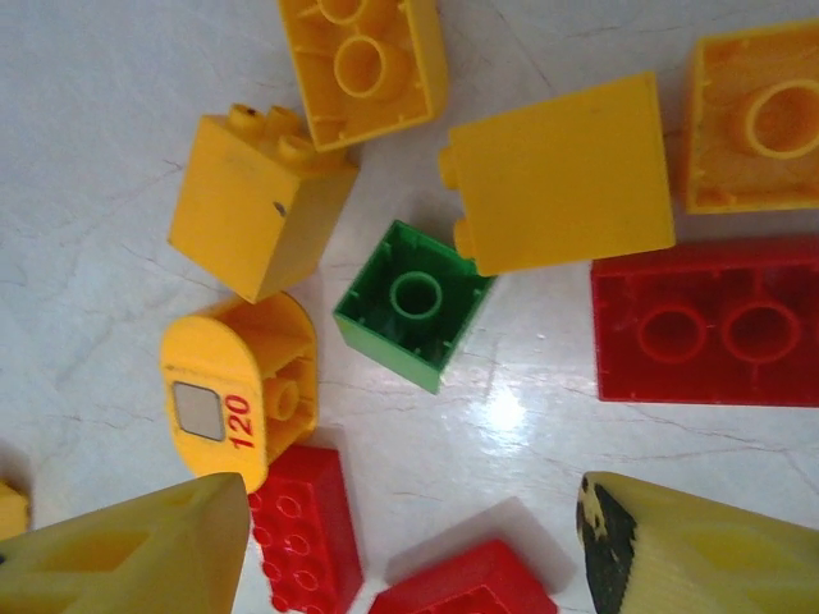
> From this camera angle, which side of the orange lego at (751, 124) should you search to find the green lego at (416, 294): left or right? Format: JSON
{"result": "left"}
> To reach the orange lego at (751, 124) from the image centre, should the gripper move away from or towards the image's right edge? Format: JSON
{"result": "towards"}
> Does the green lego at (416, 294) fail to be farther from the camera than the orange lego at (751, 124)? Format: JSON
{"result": "no"}
